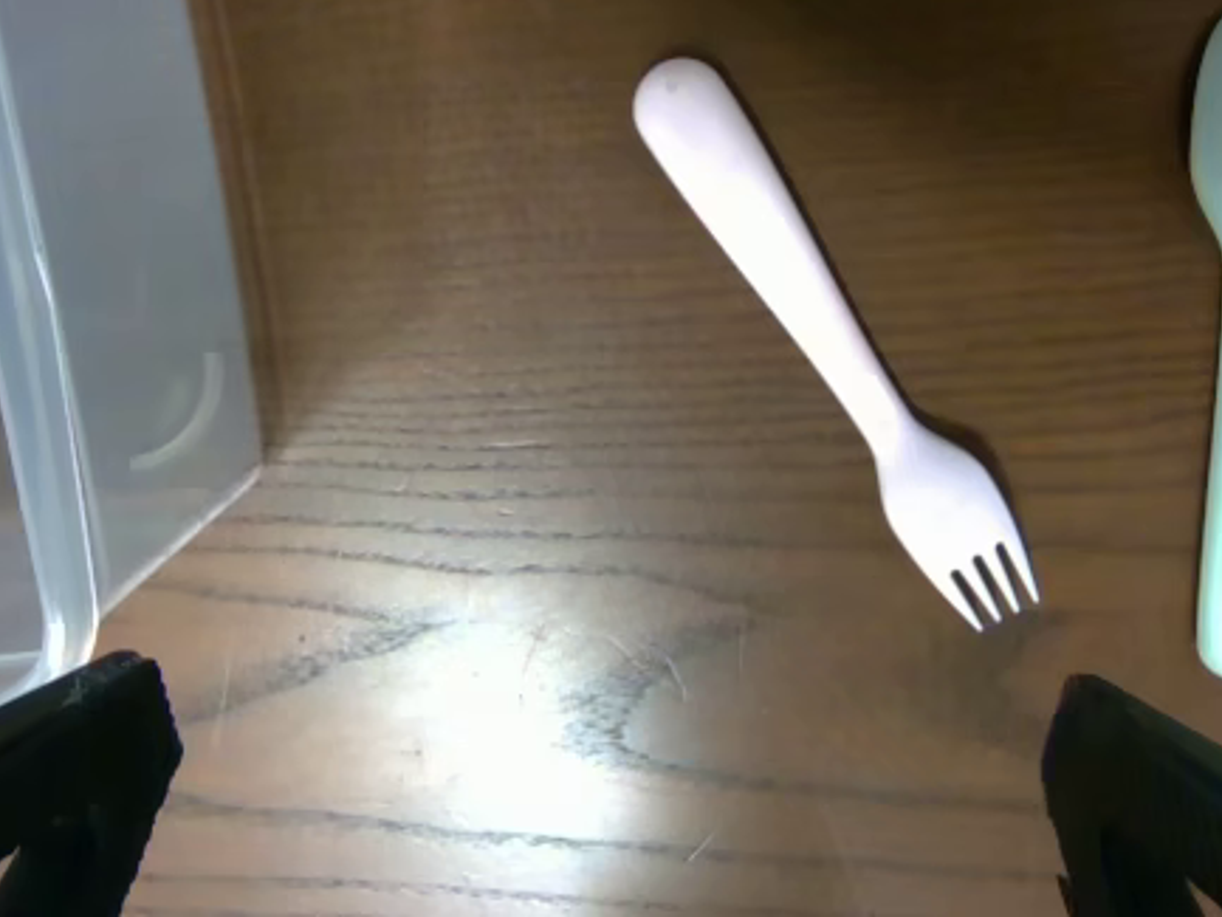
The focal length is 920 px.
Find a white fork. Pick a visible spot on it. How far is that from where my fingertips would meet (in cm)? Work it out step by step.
Where the fingertips would meet: pixel (593, 741), depth ≈ 9.5 cm
White fork: pixel (938, 492), depth ≈ 21.9 cm
Ahead = object depth − fingertip depth = 21.9 − 9.5 = 12.4 cm
Right of the fingertips ≈ 8.2 cm
Down from the fingertips ≈ -1.4 cm
Total distance = √(ahead² + right² + down²) = √(12.4² + 8.2² + (-1.4)²) = 14.9 cm
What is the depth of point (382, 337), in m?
0.229
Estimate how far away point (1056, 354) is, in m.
0.218
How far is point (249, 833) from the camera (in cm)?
26.0
